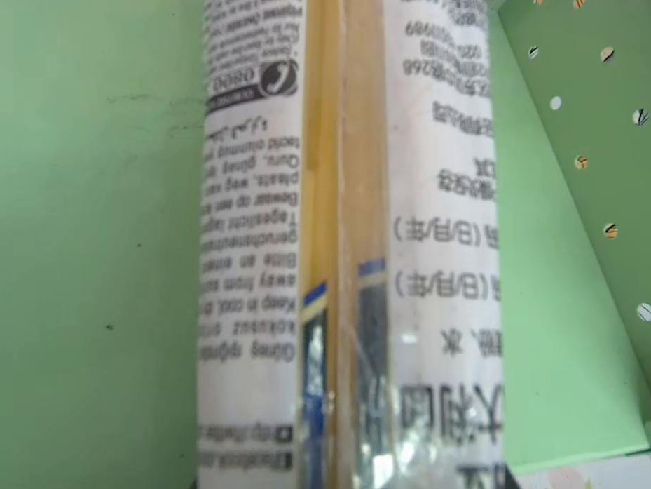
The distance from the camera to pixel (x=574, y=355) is 163 millimeters.
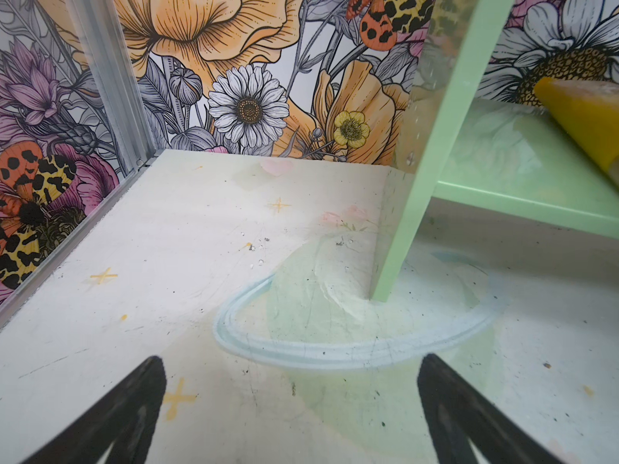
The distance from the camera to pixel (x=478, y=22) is 110 millimeters.
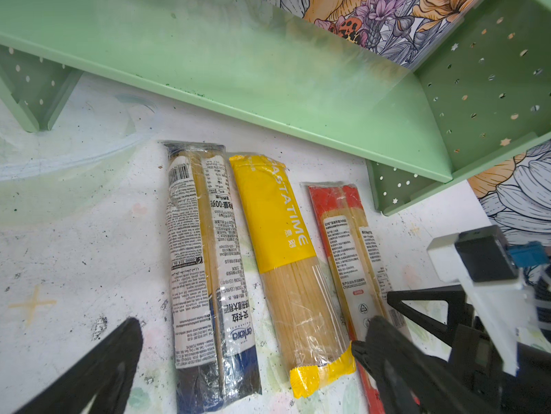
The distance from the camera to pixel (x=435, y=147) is 326 millimeters.
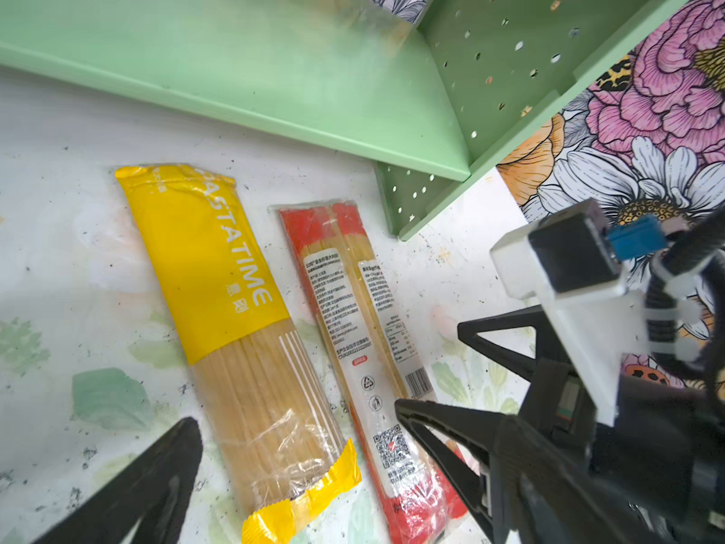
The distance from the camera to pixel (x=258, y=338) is 220 millimeters.
